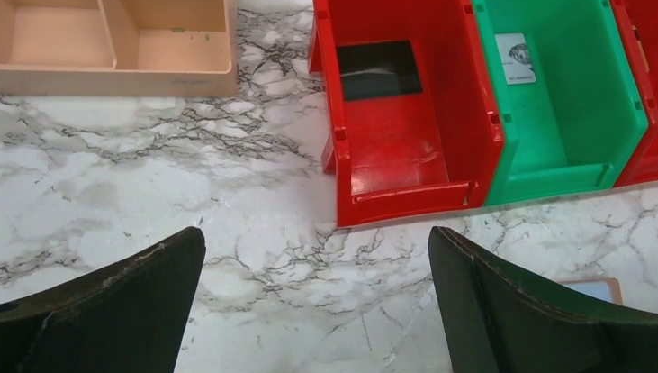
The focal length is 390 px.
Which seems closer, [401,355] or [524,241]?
[401,355]

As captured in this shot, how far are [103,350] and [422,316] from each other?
0.273m

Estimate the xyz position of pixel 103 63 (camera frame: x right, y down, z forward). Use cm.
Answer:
(-17.1, -9.4, 29.8)

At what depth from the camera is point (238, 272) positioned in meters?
0.305

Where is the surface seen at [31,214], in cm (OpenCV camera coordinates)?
(-22.4, 2.1, 29.5)

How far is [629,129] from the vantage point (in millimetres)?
292

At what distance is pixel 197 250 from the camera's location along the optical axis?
5.58 inches

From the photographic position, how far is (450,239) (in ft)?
0.416

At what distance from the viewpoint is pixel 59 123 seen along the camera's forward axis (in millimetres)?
311

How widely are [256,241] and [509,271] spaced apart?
0.240m

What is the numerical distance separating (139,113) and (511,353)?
1.058 ft

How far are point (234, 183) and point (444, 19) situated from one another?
0.218m

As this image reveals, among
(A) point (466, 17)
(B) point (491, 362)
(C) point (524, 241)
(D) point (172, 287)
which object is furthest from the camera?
(C) point (524, 241)

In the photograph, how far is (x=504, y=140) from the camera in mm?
269

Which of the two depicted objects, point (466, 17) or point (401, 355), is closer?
point (466, 17)

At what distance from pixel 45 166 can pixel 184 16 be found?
160 millimetres

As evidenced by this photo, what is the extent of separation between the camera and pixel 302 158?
1.085ft

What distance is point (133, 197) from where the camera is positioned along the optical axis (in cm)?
30.7

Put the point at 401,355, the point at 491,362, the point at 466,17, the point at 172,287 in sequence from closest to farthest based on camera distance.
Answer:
the point at 491,362, the point at 172,287, the point at 466,17, the point at 401,355

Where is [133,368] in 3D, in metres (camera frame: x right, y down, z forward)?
(-0.048, 0.045, 0.096)

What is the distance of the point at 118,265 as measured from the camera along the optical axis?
104 millimetres

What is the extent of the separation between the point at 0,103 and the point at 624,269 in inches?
21.56
